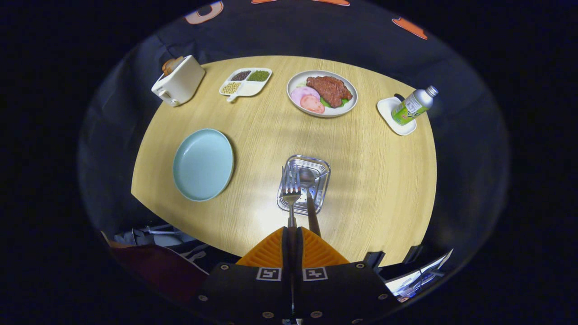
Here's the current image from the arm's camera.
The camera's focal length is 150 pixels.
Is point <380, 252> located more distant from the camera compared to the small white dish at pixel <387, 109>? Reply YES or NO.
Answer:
NO
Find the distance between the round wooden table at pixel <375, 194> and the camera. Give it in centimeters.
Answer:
31.2 cm
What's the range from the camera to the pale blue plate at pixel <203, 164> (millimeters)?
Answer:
339 mm
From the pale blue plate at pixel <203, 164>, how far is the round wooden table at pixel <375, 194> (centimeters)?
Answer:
44.1 cm
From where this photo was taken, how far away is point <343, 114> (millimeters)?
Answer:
357 mm
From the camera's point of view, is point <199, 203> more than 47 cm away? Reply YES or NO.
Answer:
NO
